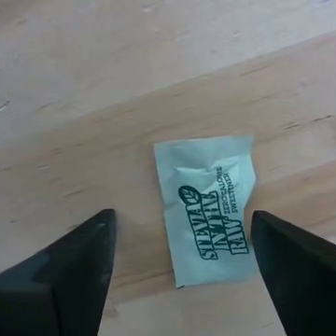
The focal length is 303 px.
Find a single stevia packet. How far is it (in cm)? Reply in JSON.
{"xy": [209, 209], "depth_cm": 10.8}
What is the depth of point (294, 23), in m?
0.09
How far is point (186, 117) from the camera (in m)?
0.10
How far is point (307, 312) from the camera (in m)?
0.07
